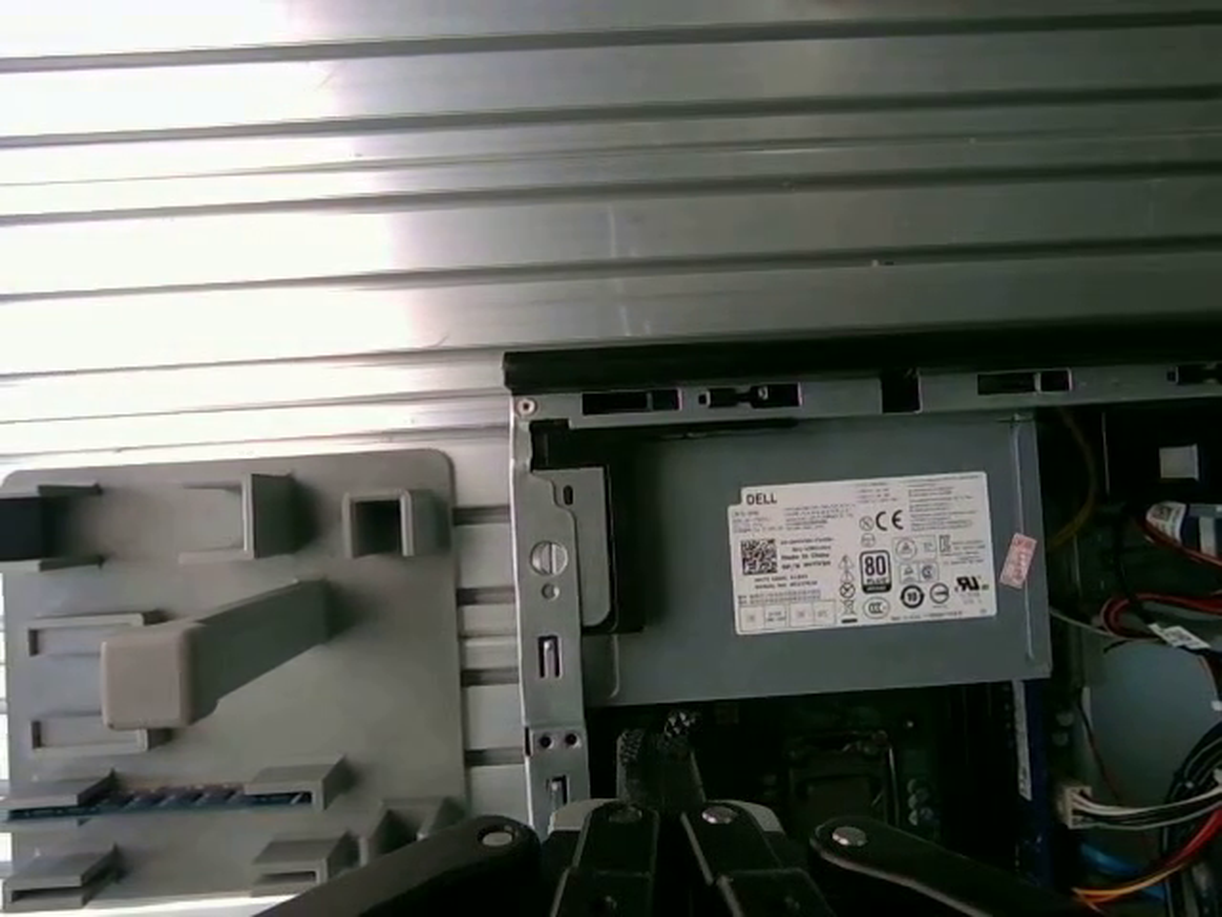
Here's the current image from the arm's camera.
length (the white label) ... 78 millimeters
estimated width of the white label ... 42 millimeters
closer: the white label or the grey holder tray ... The white label
